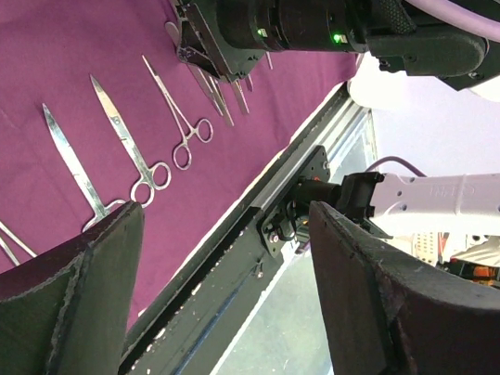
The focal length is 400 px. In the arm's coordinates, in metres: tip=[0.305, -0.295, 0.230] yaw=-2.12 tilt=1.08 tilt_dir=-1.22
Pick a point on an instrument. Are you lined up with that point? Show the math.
Instrument: at (189, 133)
Spot straight below the gripper: (1, 158)
Gap right in the image ≈ 0.191 m
Gap up in the image ≈ 0.010 m
Image right, in the arm's axes = (cos(yaw), sin(yaw)) = (cos(-2.12), sin(-2.12)) = (-0.522, -0.853)
Image up, in the arm's axes = (-sin(yaw), cos(yaw)) = (0.853, -0.522)
Move = gap right × image right + gap up × image up = 0.191 × (-0.522, -0.853) + 0.010 × (0.853, -0.522) = (-0.091, -0.168) m
Target = tip + move = (0.305, -0.295) + (-0.091, -0.168) = (0.214, -0.463) m
Length of the move = √((-0.091)² + (-0.168)²) = 0.191 m
Lined up (within 0.02 m)? 0.191 ≥ 0.02, so no
